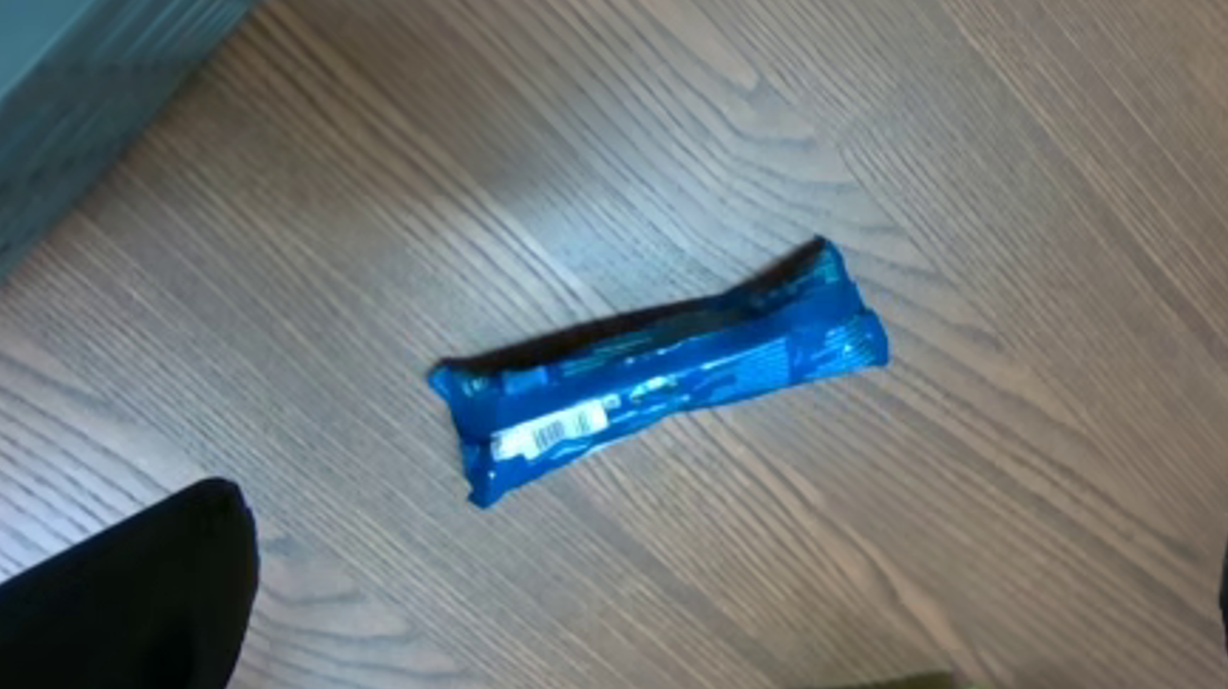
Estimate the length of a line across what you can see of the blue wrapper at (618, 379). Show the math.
True size ≈ 18.2 cm
Endpoints: (461, 436), (859, 294)
Apparent size = √((859 − 461)² + (436 − 294)²) = 423 px
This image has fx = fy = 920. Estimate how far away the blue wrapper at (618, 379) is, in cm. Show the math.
Distance = focal length × true size / apparent size = 920 × 18.2 / 423 = 39.6 cm
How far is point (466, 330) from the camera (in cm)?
39.7
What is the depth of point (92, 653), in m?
0.073
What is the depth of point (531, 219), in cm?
40.0
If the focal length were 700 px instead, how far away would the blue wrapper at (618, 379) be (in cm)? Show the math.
Distance = focal length × true size / apparent size = 700 × 18.2 / 423 = 30.1 cm
